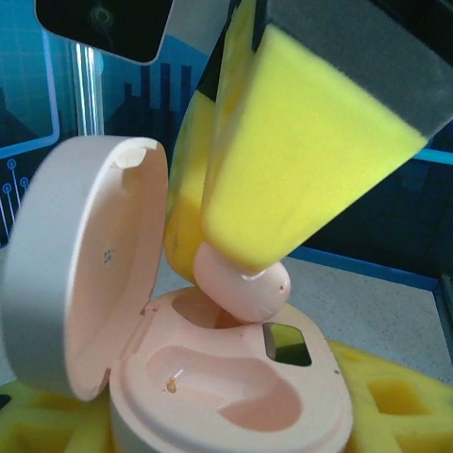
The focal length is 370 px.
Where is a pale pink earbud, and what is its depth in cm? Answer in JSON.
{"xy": [253, 297], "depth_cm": 7.1}
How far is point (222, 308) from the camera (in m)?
0.081
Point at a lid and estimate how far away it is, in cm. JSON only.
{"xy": [61, 266], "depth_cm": 4.5}
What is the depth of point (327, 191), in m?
0.061
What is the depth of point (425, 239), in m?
0.635
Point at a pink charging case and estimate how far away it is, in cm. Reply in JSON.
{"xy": [198, 384], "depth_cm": 6.3}
